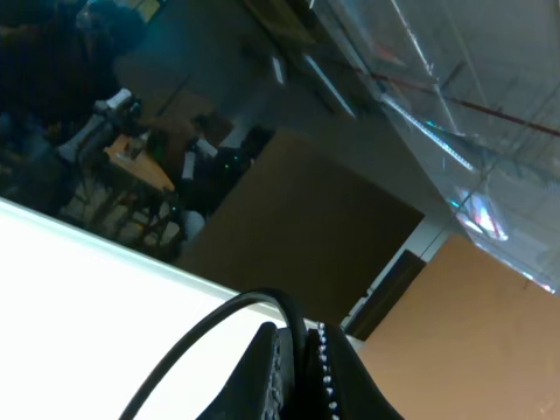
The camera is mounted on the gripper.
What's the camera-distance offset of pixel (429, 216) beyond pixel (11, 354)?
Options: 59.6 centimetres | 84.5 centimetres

59.6 centimetres

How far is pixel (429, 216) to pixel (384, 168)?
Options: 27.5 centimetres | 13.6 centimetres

27.5 centimetres

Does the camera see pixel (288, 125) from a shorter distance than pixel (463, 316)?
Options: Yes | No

Yes

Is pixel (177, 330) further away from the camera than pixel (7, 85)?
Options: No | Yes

Yes

